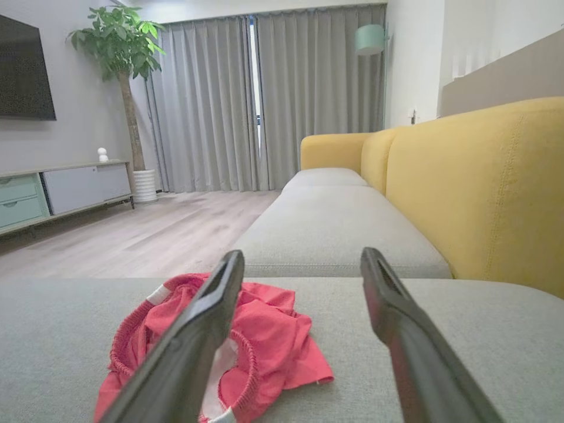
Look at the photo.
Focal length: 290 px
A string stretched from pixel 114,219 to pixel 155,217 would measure 0.35 meters.
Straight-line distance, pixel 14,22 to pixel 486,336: 3.27 meters.
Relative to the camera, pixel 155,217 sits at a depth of 2.65 meters.
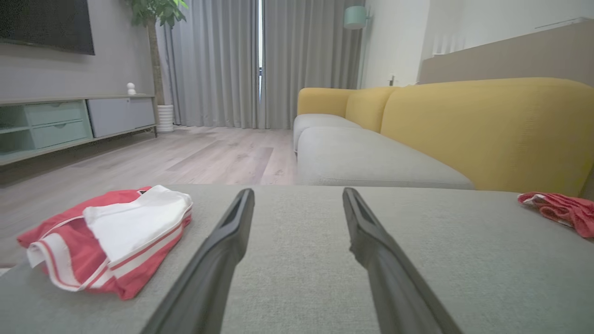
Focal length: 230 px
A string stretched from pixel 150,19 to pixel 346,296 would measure 3.64 meters.
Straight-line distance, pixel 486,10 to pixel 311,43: 2.37 meters.
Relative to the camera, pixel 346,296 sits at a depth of 0.24 meters.
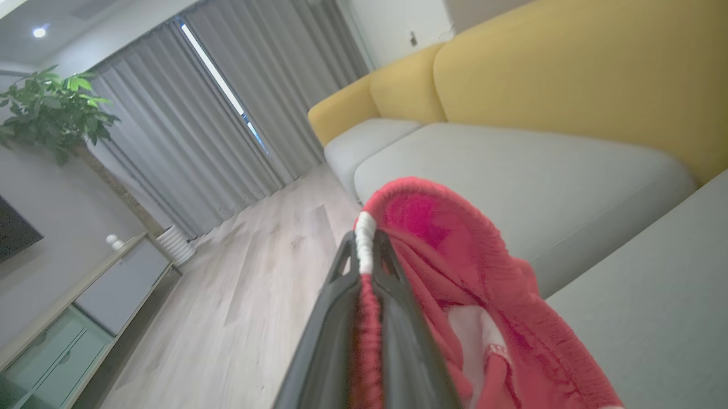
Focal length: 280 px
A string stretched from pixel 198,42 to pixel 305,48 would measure 1.07 meters.
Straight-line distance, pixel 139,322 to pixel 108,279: 0.50 meters.
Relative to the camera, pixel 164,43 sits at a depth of 2.69 meters.
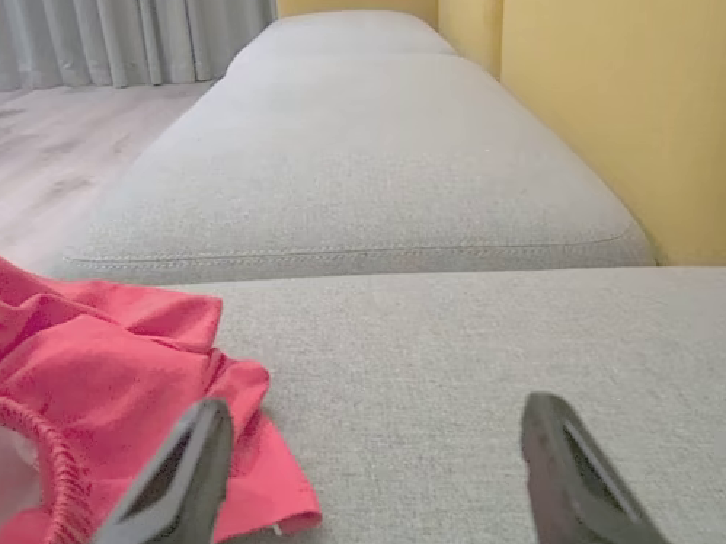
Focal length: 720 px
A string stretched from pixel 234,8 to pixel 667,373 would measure 3.51 meters.
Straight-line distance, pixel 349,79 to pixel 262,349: 0.89 meters.
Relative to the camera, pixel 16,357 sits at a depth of 0.22 meters.
